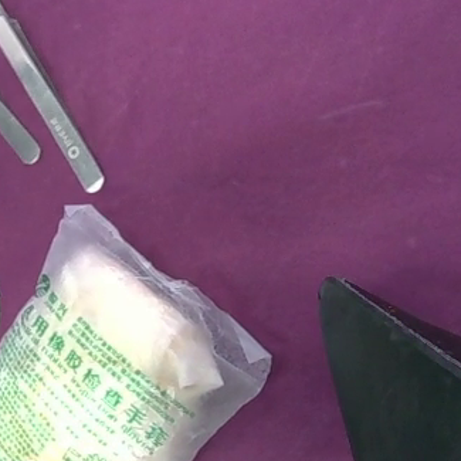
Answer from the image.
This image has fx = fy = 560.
With respect to the fingers, the glove packet at (109, 400) is located on the left.
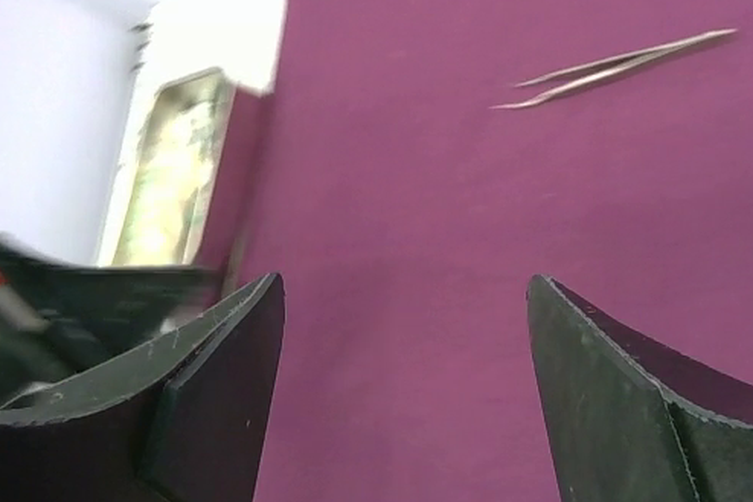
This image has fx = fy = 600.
With respect to the fingers, the tray at (177, 165) is located on the left.
